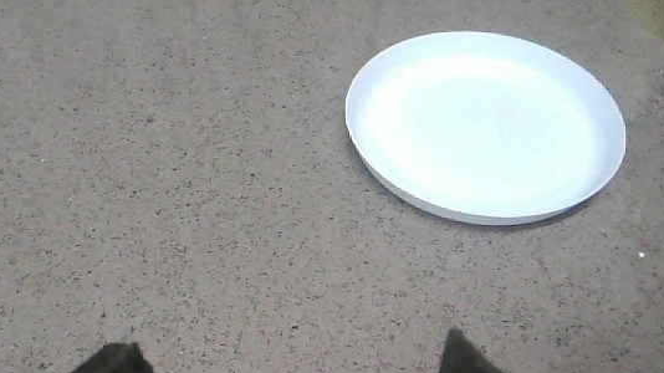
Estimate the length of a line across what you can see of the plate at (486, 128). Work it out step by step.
Physical span: about 18.2 cm
Edges: (348, 128), (624, 128)
Apparent span = 624 - 348 = 276 px
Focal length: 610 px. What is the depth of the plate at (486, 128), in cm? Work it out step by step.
Depth = focal length * physical span / apparent span = 610 * 18.2 / 276 = 40.2 cm
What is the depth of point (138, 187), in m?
0.404
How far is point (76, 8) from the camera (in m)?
0.528
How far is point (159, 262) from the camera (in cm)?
36.7
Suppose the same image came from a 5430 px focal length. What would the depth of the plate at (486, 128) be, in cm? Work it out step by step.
Depth = focal length * physical span / apparent span = 5430 * 18.2 / 276 = 358.1 cm
